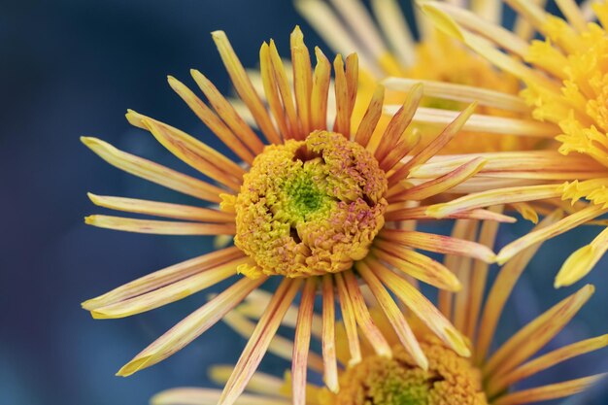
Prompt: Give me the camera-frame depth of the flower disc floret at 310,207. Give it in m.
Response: The depth is 0.170 meters.

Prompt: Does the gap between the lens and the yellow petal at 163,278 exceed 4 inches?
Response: yes

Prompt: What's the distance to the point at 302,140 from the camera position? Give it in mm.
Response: 177 millimeters or so.

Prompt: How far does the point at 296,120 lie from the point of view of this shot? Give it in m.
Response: That's 0.176 meters.

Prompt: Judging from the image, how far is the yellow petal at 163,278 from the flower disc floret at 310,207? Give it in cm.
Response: They're about 2.3 centimeters apart.

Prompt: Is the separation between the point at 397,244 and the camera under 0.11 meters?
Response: no

